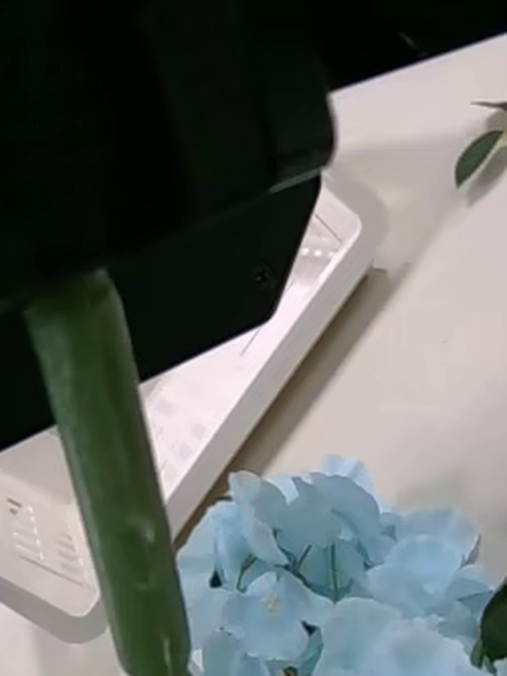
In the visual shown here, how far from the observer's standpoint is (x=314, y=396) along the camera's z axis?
1.737 feet

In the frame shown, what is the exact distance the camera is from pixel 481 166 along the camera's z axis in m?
0.541

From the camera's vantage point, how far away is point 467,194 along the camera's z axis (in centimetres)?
53.4

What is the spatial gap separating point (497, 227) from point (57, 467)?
18.34 inches

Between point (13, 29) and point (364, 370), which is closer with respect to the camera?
point (13, 29)

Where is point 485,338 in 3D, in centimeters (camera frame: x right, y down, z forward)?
(12.0, 0.1, 42.4)

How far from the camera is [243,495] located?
321 mm

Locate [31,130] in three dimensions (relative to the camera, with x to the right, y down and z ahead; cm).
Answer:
(-1.3, -1.2, 4.9)

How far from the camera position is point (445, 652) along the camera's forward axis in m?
0.196

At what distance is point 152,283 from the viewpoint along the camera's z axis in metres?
0.098

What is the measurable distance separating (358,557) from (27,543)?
35.2 centimetres

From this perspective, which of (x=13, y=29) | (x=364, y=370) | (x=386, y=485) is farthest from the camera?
(x=364, y=370)

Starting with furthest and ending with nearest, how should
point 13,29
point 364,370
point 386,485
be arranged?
point 364,370 > point 386,485 > point 13,29

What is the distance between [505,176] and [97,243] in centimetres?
49.5

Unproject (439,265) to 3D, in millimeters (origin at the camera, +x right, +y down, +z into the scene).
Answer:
(113, -43, 506)

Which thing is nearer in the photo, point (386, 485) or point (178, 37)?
point (178, 37)

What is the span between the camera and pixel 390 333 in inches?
19.77

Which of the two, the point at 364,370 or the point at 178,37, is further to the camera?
the point at 364,370

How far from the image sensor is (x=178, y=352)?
0.352 ft

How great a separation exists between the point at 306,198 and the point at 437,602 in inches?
9.53

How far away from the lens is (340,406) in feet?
1.631

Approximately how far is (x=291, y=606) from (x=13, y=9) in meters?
0.270

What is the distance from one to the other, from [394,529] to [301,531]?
0.045 m
